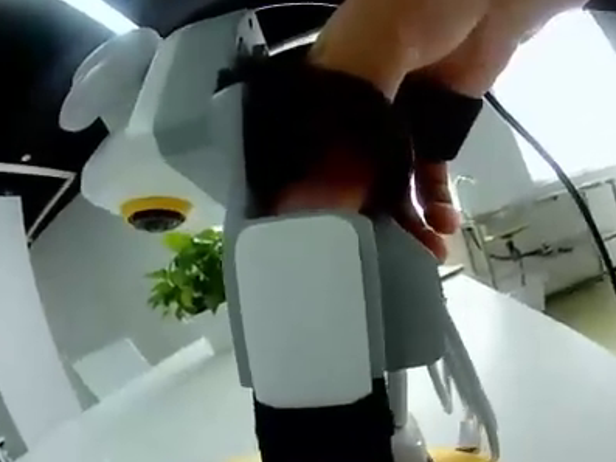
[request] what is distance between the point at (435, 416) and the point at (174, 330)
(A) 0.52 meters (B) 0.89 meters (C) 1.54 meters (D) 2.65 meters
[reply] (D)
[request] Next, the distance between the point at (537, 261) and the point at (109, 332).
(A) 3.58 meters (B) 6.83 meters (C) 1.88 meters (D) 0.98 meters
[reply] (A)
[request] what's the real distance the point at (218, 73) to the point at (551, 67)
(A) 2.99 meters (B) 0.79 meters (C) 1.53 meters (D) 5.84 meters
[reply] (A)
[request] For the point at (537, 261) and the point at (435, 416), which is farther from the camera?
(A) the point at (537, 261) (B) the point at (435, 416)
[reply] (A)
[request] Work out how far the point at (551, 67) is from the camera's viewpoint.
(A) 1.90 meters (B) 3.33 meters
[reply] (A)
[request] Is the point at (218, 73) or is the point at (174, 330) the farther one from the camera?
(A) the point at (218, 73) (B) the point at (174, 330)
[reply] (B)
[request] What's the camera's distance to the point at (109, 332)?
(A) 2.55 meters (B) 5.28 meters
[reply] (A)
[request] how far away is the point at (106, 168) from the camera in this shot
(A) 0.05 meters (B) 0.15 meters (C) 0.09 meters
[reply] (C)
